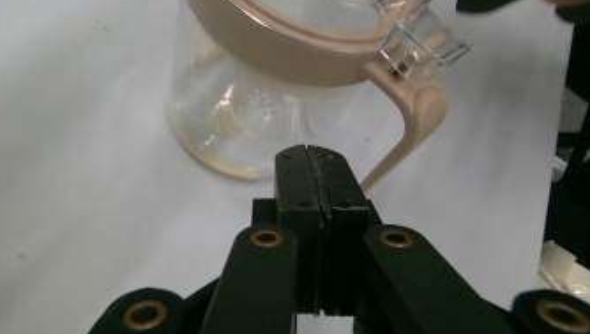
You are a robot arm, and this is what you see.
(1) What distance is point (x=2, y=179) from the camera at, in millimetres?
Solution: Around 146 mm.
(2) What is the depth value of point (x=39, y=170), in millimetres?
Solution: Around 152 mm.
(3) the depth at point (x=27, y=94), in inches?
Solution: Around 6.5 in.
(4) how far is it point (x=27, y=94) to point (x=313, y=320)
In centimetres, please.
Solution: Around 16.3 cm.
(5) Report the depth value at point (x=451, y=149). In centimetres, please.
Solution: Around 24.3 cm.
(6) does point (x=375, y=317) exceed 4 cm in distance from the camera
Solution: Yes.
